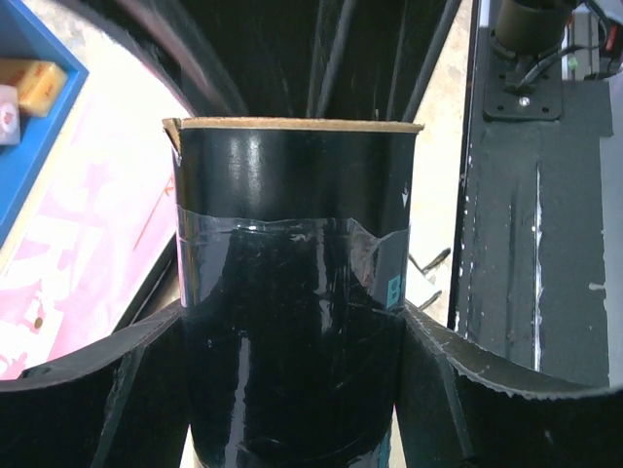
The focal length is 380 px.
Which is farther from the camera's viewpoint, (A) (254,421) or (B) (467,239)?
(B) (467,239)

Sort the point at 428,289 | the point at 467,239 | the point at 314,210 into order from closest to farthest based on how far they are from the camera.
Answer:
the point at 314,210, the point at 428,289, the point at 467,239

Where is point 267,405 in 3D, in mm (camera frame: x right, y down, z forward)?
(-12, 41, 92)

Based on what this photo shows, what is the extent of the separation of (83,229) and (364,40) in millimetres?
408

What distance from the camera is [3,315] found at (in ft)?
1.276

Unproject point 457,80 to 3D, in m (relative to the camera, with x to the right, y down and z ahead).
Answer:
(0.151, -0.169, 0.408)

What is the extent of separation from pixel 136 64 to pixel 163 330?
0.467 meters

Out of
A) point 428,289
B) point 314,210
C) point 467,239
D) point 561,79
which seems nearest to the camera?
point 314,210

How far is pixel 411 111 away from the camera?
93mm

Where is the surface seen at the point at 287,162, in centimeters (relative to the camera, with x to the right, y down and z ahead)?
(-0.6, -1.5, 7.7)

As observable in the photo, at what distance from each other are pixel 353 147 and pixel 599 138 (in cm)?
37.3

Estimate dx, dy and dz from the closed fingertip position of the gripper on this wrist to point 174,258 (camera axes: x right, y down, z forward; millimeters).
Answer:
(-130, -3, 217)

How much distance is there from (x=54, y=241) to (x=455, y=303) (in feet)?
1.343

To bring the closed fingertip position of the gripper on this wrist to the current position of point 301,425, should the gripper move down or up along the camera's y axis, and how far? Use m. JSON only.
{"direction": "down", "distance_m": 0.022}

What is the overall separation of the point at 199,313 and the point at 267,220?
0.033 metres

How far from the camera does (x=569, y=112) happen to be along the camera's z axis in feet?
1.184

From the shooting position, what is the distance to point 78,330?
1.161ft

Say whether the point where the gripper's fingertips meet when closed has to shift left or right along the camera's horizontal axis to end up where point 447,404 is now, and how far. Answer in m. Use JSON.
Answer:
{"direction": "right", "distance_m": 0.037}

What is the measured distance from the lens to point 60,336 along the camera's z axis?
35.8 centimetres

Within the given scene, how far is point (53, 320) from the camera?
14.48 inches

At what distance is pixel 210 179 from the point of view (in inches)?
3.23

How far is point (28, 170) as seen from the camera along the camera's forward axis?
459 millimetres

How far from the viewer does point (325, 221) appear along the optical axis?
8.2 cm

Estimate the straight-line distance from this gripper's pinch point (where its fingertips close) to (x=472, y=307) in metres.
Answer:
0.219

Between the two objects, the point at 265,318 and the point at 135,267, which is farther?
the point at 135,267

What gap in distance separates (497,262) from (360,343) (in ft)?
0.892
